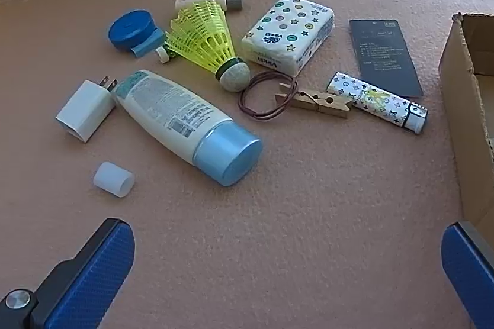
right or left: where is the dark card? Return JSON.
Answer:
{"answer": "right"}
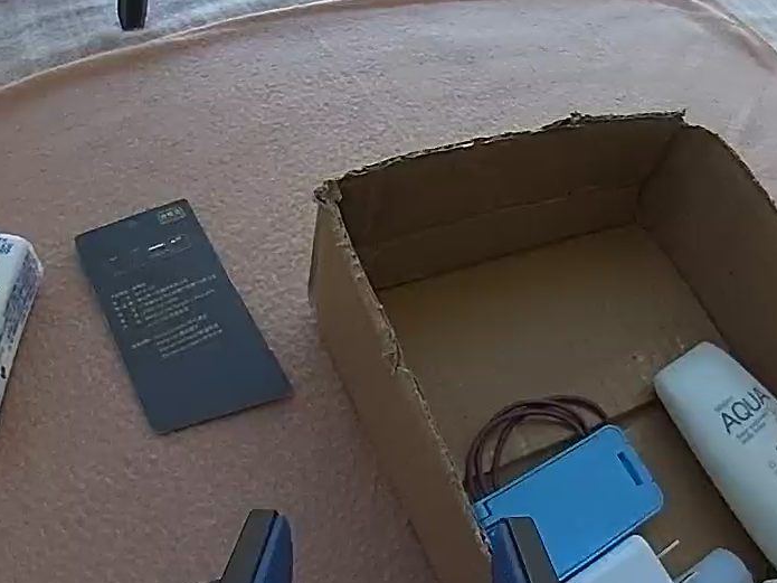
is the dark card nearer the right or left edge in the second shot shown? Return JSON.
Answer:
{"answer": "left"}
